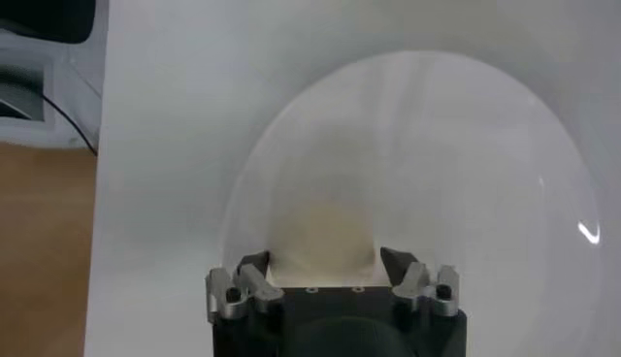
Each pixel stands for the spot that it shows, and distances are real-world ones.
> how far apart point (x=514, y=298) and point (x=568, y=137)
5.6 inches
> how far apart point (x=407, y=82) and point (x=554, y=247)
7.6 inches
> how far apart point (x=442, y=104) and point (x=396, y=216)
3.8 inches
> How far away from the viewer does point (x=407, y=82) sit?
9.4 inches
> Along the viewing direction, how far away is point (x=514, y=298)?
10.8 inches
